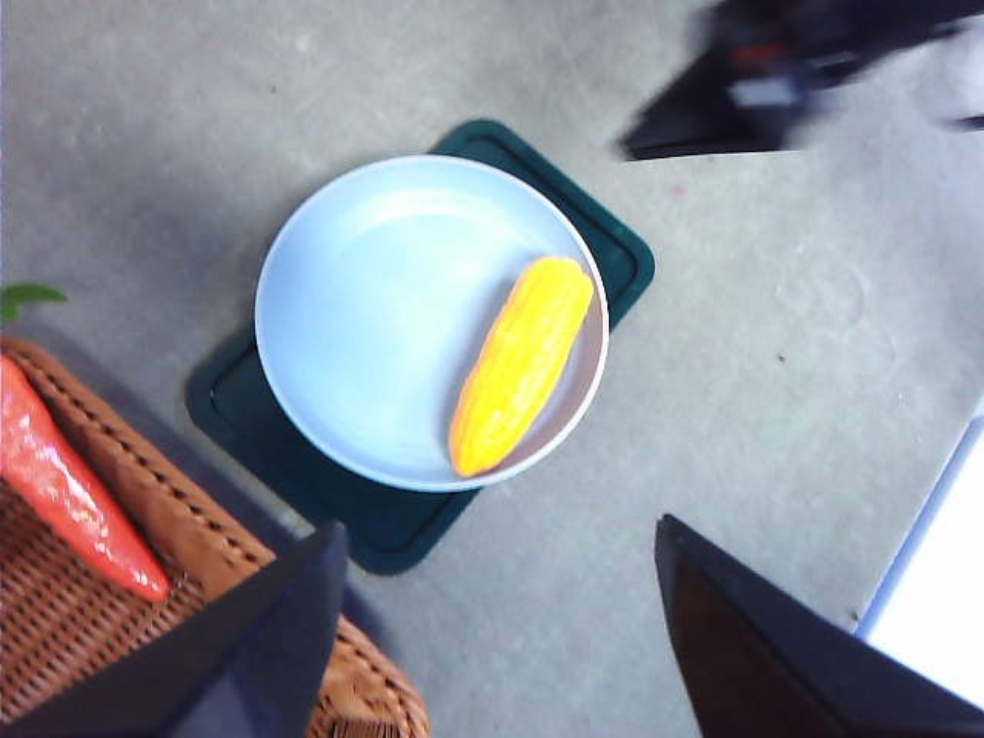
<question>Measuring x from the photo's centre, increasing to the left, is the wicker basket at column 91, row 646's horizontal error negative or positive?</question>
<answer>positive</answer>
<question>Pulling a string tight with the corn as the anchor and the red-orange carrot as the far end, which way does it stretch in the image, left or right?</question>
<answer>left</answer>
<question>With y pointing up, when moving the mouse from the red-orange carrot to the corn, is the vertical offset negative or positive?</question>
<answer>positive</answer>
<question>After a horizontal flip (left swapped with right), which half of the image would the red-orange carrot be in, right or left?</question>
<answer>right</answer>
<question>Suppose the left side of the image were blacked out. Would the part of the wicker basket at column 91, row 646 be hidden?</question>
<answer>yes</answer>
